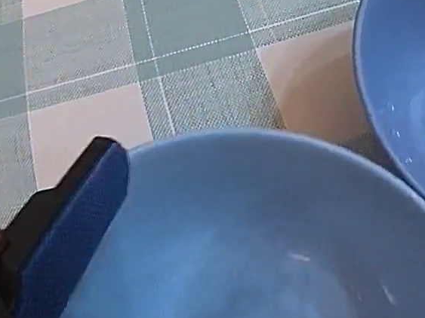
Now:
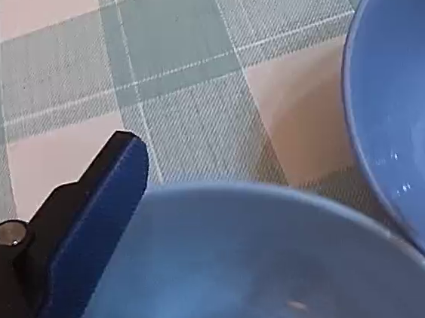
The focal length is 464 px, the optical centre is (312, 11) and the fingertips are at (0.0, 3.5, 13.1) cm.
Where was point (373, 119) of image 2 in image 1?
[380, 93]
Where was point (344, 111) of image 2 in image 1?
[356, 83]
